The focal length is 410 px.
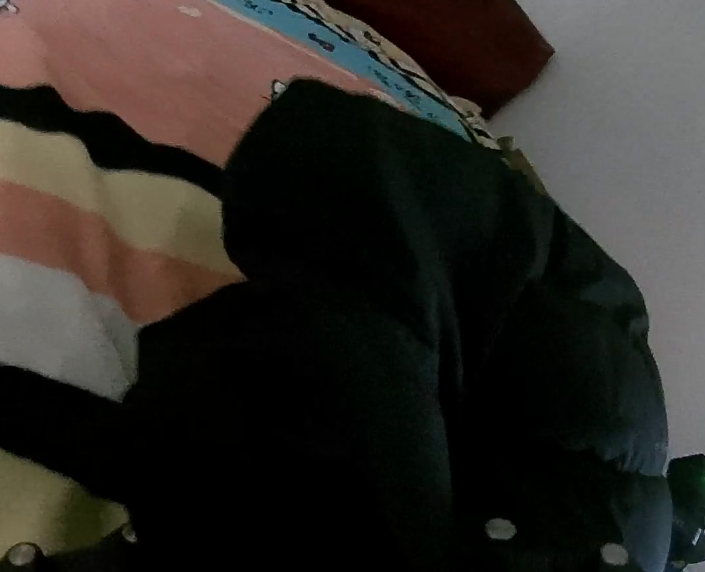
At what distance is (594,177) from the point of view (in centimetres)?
120.8

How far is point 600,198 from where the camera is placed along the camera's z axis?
117.4 cm

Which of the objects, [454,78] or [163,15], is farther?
[454,78]

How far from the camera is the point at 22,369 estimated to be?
106 mm

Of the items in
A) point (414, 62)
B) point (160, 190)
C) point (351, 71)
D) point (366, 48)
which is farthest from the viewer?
point (414, 62)

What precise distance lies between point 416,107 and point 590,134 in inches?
29.20

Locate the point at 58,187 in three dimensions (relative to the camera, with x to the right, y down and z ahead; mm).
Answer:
(-137, -53, 155)

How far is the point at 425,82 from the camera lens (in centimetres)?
120.4

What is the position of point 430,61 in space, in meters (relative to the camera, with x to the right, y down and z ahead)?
(0.307, -0.865, 1.375)

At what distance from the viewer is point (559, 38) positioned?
1404 mm

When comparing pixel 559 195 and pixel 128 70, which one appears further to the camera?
pixel 559 195

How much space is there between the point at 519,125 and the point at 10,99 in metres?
1.724

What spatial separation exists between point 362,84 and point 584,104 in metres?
1.051

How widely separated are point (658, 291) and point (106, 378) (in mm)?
1282

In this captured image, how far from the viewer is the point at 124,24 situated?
0.286 metres

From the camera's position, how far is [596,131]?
4.044 feet

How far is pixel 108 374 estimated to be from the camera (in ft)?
0.426

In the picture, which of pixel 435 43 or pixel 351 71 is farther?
pixel 435 43

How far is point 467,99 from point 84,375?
173.2 cm

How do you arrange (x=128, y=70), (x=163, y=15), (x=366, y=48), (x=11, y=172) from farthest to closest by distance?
1. (x=366, y=48)
2. (x=163, y=15)
3. (x=128, y=70)
4. (x=11, y=172)

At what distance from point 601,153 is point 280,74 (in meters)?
1.219

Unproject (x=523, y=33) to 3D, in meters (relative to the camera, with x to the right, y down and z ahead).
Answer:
(0.707, -1.054, 1.333)

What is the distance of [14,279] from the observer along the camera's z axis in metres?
0.121
